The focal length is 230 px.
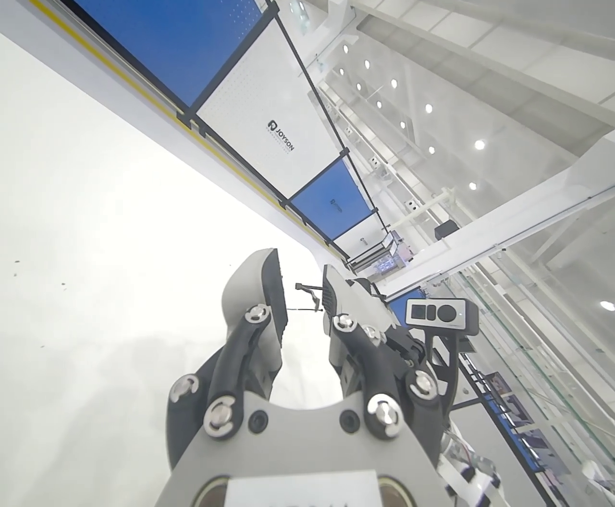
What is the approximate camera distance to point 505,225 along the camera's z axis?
8.213 feet

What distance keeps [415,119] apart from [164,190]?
17.584ft

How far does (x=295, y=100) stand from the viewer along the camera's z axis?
188.8cm

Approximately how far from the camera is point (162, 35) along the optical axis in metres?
1.427

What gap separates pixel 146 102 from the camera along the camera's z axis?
5.010 ft

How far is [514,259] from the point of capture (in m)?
3.501

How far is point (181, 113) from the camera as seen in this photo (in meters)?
1.780

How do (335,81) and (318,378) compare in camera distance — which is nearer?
(318,378)

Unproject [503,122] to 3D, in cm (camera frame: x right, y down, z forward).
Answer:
(270.9, -198.9, 285.1)

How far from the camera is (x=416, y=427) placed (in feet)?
0.209

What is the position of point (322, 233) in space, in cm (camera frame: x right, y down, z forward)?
(26.7, -49.8, 309.5)

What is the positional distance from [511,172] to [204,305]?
14.330 feet

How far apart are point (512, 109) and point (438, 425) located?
435.9 cm

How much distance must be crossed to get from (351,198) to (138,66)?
7.329ft

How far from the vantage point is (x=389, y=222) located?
428.1 centimetres

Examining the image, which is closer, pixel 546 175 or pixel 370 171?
pixel 546 175
